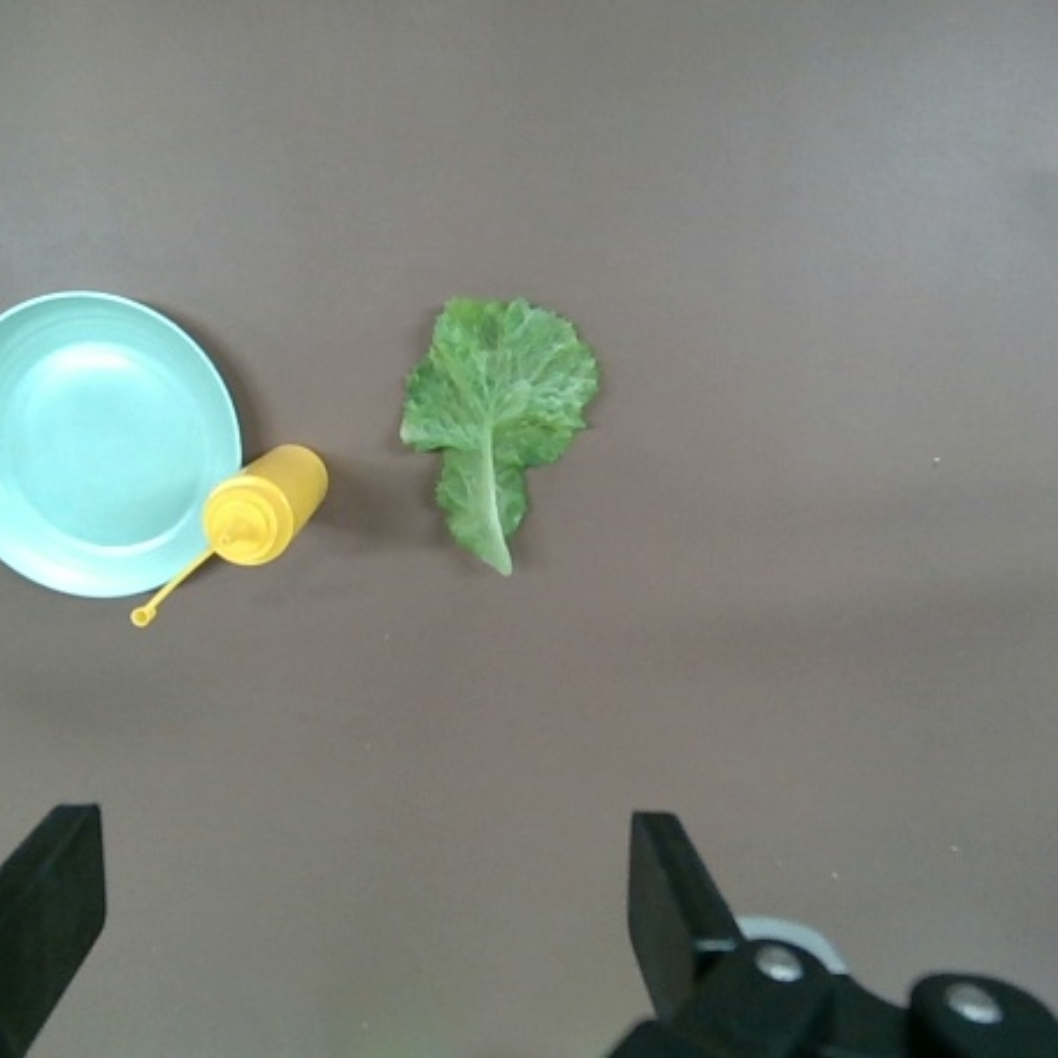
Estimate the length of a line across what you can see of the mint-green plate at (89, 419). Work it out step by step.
Physical span ≈ 19.7 cm
Edges: (30, 577), (142, 306)
Span in pixels = √((142 − 30)² + (577 − 306)²) = 293 px
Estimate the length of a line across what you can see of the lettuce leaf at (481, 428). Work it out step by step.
Physical span ≈ 13.9 cm
Edges: (442, 505), (543, 311)
Span in pixels = √((543 − 442)² + (505 − 311)²) = 219 px
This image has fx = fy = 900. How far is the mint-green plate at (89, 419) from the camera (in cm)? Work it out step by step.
Depth = focal length × physical span ÷ span in pixels = 900 × 19.7 ÷ 293 = 60.5 cm
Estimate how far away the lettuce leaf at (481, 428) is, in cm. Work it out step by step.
Depth = focal length × physical span ÷ span in pixels = 900 × 13.9 ÷ 219 = 57.1 cm
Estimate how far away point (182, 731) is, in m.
0.644
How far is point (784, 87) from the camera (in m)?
0.542
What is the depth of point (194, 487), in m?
0.598
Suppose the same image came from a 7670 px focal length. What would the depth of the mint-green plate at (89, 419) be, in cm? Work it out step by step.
Depth = focal length × physical span ÷ span in pixels = 7670 × 19.7 ÷ 293 = 515.7 cm
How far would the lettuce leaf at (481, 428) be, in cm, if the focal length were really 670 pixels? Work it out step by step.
Depth = focal length × physical span ÷ span in pixels = 670 × 13.9 ÷ 219 = 42.5 cm
